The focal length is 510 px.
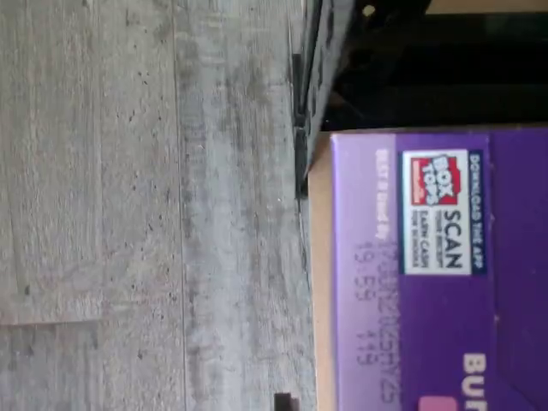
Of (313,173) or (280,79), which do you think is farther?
(280,79)

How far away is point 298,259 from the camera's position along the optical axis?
376mm

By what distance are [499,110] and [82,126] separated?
0.930 ft

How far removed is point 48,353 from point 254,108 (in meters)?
0.229

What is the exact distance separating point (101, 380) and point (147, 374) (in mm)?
32

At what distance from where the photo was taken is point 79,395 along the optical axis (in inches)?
14.29

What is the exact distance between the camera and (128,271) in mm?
372

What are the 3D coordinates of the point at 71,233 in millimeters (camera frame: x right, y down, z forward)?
(-151, 13, 374)

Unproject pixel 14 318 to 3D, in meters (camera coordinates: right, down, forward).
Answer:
(-0.189, 0.073, 0.368)

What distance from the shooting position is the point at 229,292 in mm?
372

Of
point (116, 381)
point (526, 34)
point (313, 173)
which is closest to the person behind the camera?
point (526, 34)

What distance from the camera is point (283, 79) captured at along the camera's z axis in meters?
0.389

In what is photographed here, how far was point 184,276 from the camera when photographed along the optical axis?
0.373 metres

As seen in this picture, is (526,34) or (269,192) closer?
(526,34)

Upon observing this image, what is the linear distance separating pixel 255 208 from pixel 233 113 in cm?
7.3

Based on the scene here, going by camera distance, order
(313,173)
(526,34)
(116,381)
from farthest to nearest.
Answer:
(116,381) > (313,173) > (526,34)

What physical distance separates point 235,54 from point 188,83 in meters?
0.042

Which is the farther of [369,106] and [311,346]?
[311,346]

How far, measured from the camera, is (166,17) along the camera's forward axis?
0.391m

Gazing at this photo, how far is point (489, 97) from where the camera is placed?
0.831 ft

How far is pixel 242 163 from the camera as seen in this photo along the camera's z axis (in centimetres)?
38.2

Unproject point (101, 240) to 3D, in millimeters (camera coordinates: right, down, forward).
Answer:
(-130, 18, 374)

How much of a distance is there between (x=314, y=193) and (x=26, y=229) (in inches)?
8.49
